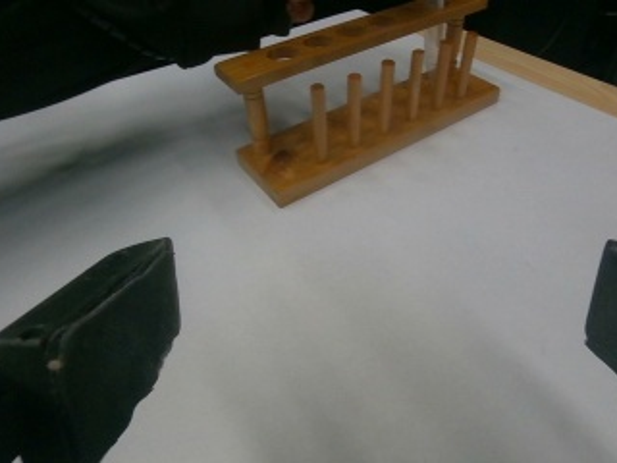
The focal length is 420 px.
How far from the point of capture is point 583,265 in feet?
0.804

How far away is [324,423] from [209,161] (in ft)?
0.769

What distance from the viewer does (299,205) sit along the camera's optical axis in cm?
30.6

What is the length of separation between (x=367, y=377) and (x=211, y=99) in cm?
32.7

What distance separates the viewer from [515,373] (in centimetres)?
20.3

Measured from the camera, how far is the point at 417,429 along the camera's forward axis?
0.190m

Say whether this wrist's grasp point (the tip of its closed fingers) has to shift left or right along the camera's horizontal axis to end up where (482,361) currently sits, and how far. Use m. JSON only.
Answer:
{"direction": "right", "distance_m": 0.073}

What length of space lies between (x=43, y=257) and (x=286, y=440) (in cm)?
20.5

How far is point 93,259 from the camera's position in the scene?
0.283 m

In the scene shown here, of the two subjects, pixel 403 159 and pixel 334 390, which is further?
pixel 403 159

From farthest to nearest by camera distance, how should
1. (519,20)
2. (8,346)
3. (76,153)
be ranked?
(519,20), (76,153), (8,346)

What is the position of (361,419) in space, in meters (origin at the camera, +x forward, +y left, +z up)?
(0.196, -0.025, -0.089)

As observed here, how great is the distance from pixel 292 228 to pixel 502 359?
0.153 m

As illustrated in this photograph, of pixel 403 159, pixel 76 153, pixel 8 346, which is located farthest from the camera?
pixel 76 153

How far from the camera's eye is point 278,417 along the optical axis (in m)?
0.200

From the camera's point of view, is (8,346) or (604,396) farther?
(604,396)

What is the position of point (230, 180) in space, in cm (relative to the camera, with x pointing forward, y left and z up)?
(33.4, 6.0, 4.0)

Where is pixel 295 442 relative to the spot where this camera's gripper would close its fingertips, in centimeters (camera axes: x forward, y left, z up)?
(8.0, 2.2, -9.0)

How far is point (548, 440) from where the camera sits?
0.591ft

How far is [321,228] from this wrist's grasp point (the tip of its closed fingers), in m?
0.177

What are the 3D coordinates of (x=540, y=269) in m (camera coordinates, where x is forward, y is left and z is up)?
(0.246, -0.142, -0.023)

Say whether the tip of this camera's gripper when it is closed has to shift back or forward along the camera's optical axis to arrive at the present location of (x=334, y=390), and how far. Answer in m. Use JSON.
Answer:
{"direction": "forward", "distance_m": 0.095}

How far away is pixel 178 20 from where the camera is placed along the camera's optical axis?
11.09 inches

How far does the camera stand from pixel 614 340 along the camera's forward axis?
0.077 metres

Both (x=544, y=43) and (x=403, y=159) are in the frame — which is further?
(x=544, y=43)

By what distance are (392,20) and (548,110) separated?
171mm

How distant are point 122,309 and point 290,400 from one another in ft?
0.505
